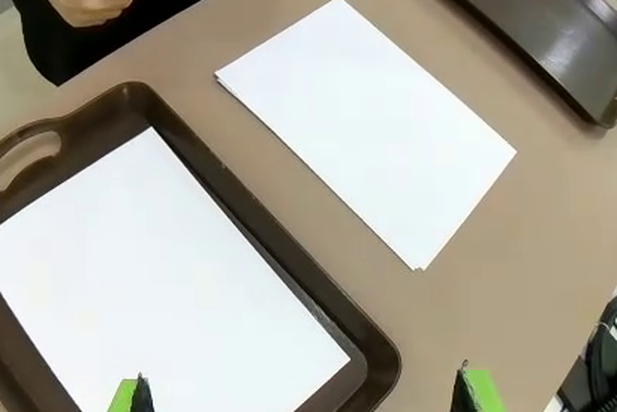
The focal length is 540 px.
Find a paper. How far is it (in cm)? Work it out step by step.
Location: (388, 138)
Edges: (280, 35), (468, 213)
Size in pixels = √((468 − 280)² + (213 − 35)²) = 259 px
True size ≈ 29.5 cm
Distance from the camera = focal length × true size ÷ size in pixels = 540 × 29.5 ÷ 259 = 61.5 cm
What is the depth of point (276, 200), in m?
0.528
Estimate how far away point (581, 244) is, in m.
0.585
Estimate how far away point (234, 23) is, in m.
0.604
